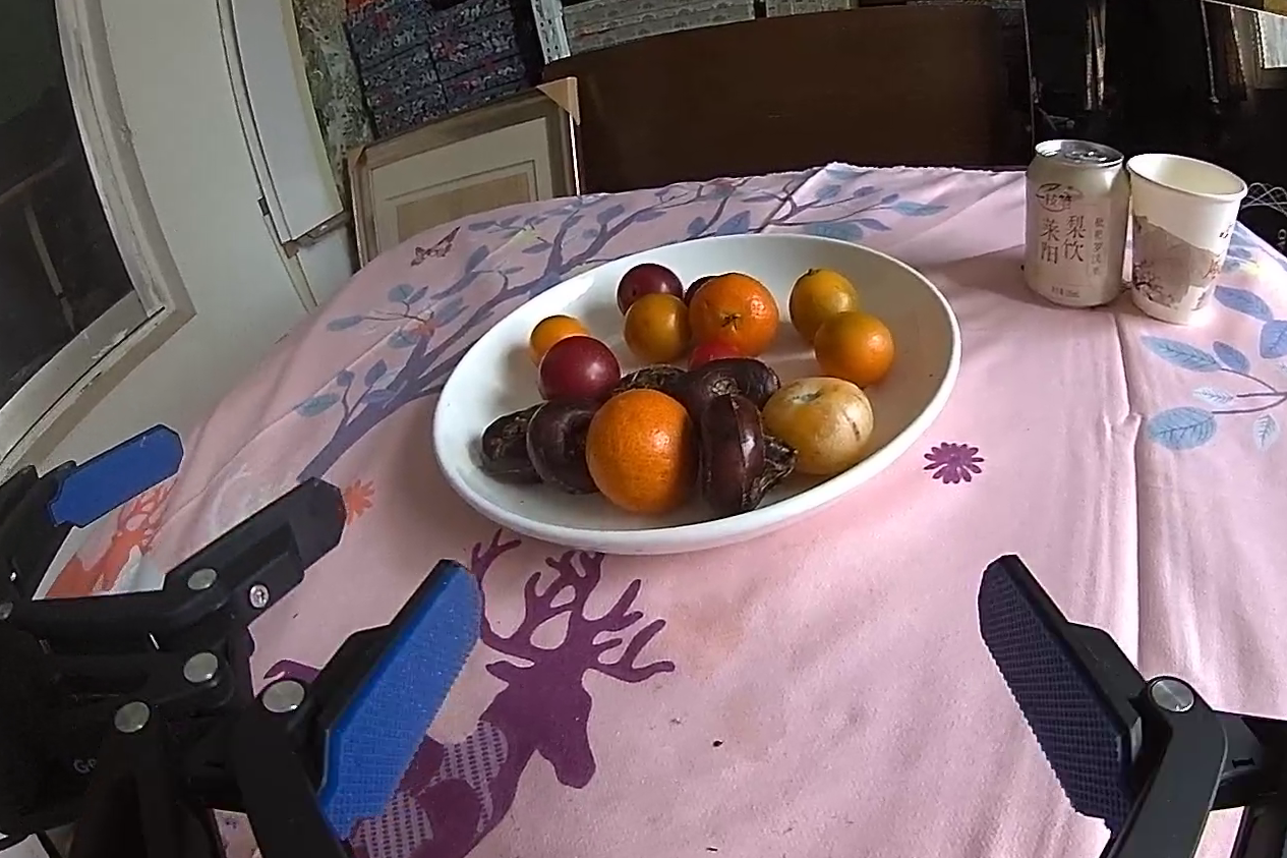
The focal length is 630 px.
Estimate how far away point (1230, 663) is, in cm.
14.1
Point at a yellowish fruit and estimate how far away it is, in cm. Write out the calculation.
Position in the image: (826, 417)
Endpoints: (791, 445), (862, 392)
Size in pixels = sqrt((862 - 791)^2 + (445 - 392)^2) = 89 px
Physical size: about 3.3 cm
Distance = focal length * physical size / size in pixels = 630 * 3.3 / 89 = 23.4 cm
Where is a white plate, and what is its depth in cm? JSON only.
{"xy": [492, 381], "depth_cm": 33.0}
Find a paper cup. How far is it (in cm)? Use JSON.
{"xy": [1182, 202], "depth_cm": 24.9}
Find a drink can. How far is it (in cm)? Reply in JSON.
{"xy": [1074, 179], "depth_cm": 29.0}
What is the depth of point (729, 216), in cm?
50.2
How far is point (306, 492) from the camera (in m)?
0.120
